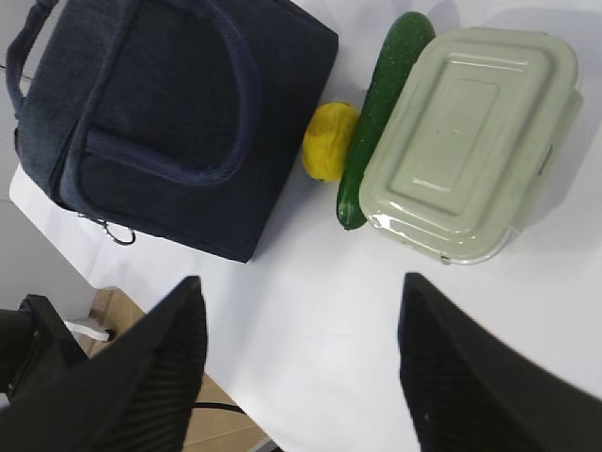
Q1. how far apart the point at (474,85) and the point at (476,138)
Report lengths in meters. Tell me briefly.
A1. 0.036 meters

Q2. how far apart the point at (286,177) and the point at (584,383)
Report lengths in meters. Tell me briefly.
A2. 0.275 meters

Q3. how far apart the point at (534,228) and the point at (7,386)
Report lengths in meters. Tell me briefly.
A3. 0.611 meters

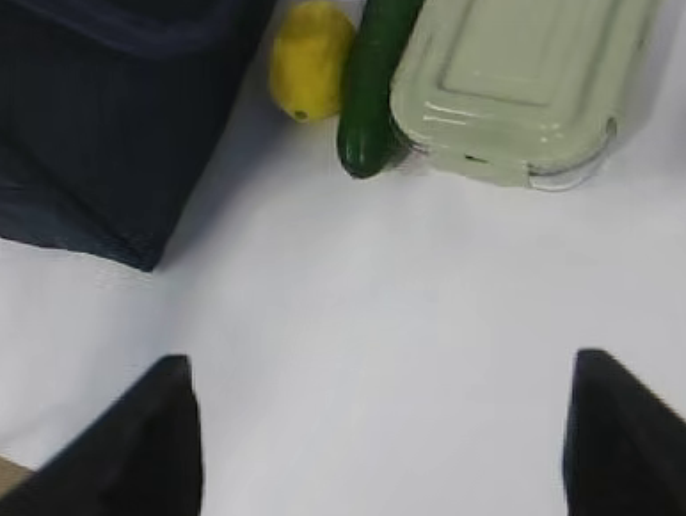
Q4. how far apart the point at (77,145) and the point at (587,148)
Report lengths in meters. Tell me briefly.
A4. 0.224 meters

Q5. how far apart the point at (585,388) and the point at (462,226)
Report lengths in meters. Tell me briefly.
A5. 0.321 meters

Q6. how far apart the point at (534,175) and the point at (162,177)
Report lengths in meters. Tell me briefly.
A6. 0.190 meters

